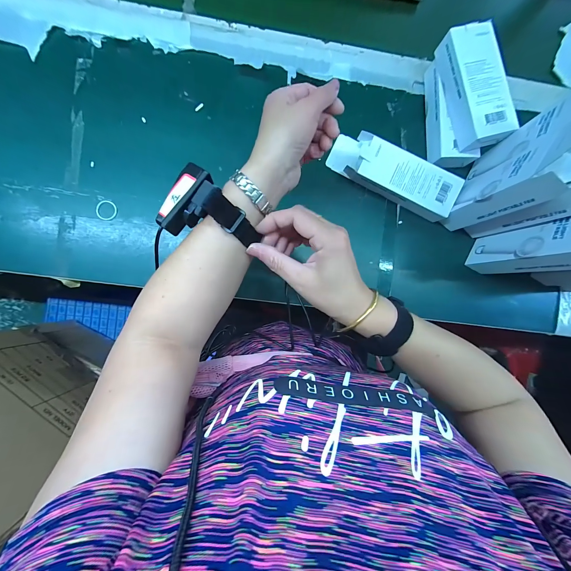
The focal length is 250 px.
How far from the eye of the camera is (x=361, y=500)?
14.4 cm

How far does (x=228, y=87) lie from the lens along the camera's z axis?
0.409 metres

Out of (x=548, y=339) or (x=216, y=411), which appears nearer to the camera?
(x=216, y=411)

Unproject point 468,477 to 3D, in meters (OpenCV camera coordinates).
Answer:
(0.123, 0.129, 0.169)

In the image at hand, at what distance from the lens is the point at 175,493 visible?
147mm

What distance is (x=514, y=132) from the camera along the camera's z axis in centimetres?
36.9

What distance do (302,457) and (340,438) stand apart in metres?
0.030

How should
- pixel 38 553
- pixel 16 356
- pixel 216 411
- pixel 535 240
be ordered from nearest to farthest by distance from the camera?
pixel 38 553 → pixel 216 411 → pixel 535 240 → pixel 16 356

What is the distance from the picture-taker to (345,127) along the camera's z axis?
42.7cm

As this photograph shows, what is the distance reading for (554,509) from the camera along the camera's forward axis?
17.9cm

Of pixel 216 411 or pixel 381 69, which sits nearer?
pixel 216 411

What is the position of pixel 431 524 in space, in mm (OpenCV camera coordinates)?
(82, 135, 142)

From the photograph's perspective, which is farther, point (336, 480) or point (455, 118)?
point (455, 118)

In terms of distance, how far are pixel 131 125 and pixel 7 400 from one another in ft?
1.610

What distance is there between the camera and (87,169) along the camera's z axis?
1.298ft

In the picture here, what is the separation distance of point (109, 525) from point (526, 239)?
51.2 cm

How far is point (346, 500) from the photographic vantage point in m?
0.143

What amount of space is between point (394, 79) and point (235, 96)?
0.905ft

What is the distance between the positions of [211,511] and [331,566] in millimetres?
63

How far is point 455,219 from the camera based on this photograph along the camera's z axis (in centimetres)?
40.0

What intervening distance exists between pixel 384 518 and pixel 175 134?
51.6 cm

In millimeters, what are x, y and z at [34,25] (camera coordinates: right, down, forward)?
(-384, -398, 384)

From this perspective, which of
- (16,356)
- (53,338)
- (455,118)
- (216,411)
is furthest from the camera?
(53,338)
